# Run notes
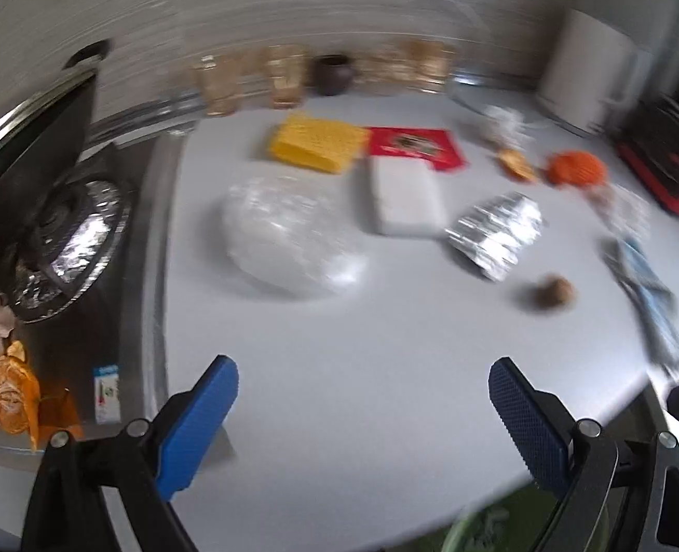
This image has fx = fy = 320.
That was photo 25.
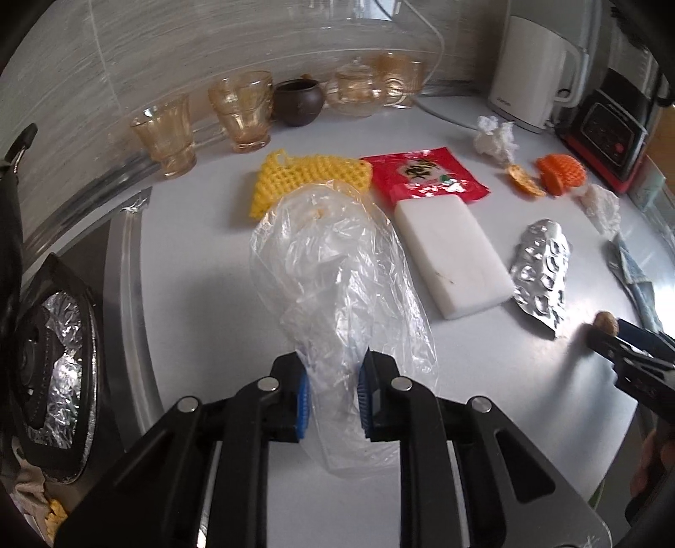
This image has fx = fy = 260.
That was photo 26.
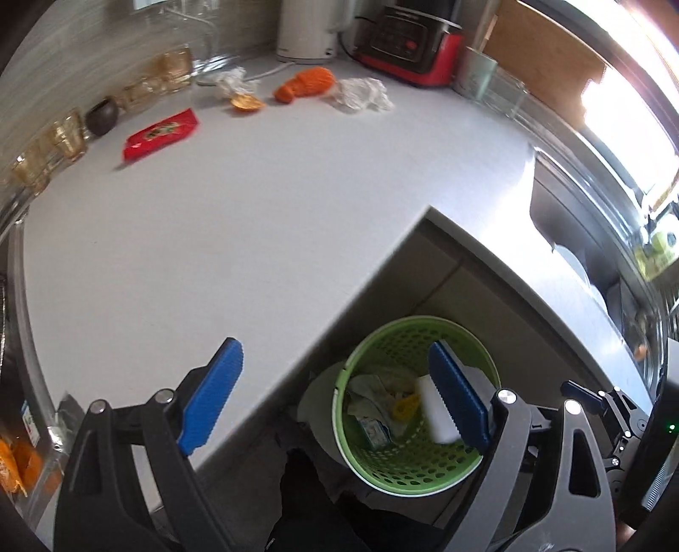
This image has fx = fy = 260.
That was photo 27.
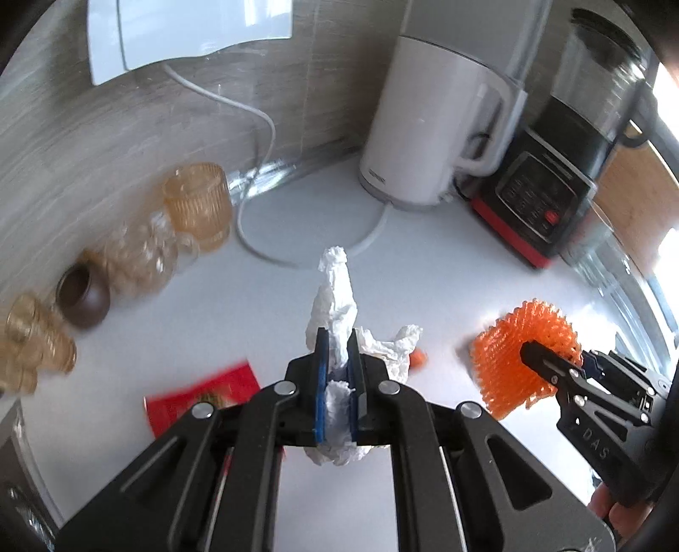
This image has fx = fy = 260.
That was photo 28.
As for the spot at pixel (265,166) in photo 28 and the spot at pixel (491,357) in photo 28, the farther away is the spot at pixel (265,166) in photo 28.
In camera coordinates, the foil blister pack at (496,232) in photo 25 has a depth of 272 millimetres.
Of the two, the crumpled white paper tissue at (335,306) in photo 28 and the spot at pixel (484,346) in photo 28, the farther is the spot at pixel (484,346) in photo 28.
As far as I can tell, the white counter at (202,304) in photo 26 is 171 millimetres from the camera.
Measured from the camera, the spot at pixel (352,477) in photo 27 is 761 millimetres away.
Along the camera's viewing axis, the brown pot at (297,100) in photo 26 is 266 millimetres out.
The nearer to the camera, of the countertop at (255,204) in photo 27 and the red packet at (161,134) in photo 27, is the countertop.
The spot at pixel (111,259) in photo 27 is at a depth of 183 millimetres.
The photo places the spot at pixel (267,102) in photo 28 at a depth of 266 millimetres.
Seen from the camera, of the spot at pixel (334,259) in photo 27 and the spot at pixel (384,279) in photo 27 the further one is the spot at pixel (384,279) in photo 27.
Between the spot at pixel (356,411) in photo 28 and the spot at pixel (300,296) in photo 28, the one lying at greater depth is the spot at pixel (300,296) in photo 28.
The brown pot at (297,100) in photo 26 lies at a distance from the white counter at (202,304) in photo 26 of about 259 millimetres.
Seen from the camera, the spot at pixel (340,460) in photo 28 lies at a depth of 88 millimetres.
